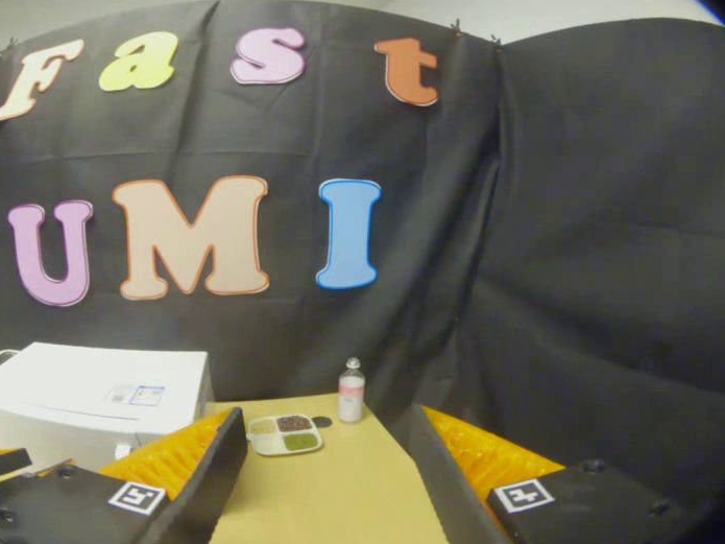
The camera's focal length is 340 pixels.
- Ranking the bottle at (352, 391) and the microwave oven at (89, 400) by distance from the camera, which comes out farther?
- The bottle is further.
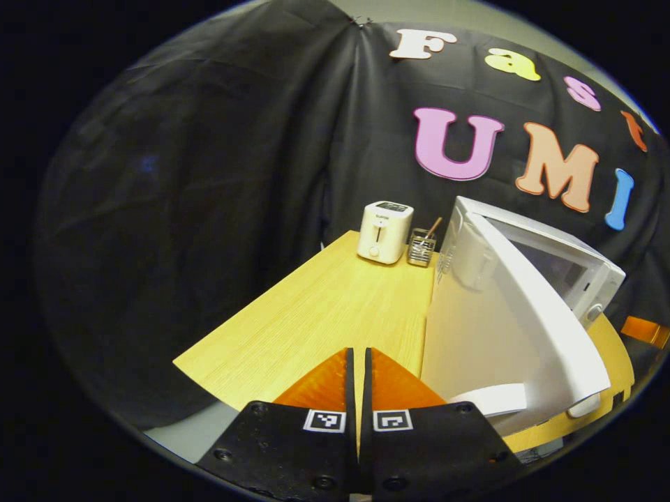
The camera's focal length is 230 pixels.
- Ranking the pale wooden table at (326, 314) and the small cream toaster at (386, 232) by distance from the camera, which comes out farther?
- The small cream toaster is further.
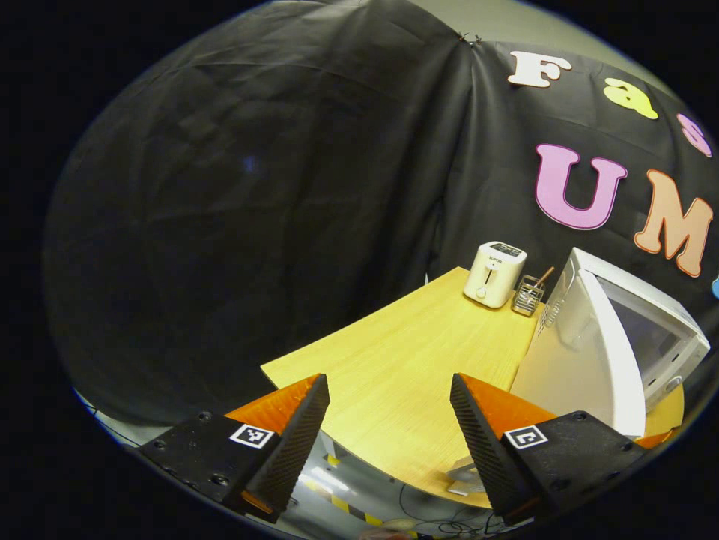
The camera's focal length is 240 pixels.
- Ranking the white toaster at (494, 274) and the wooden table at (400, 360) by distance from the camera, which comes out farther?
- The white toaster is further.
